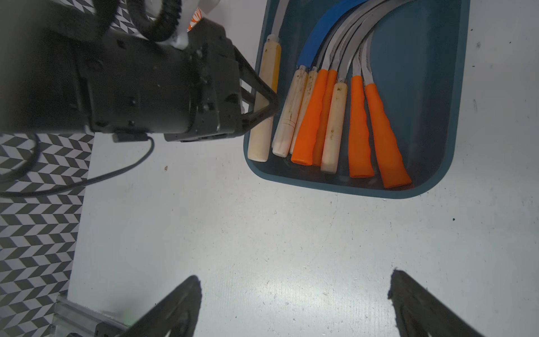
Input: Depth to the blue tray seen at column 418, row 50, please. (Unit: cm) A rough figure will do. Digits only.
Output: 26
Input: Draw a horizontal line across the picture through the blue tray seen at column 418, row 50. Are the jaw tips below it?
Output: yes
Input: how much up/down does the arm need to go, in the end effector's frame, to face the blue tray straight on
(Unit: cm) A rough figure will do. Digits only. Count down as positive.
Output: -11
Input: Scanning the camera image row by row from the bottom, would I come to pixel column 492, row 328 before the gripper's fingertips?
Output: yes
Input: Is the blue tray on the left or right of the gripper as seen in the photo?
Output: right
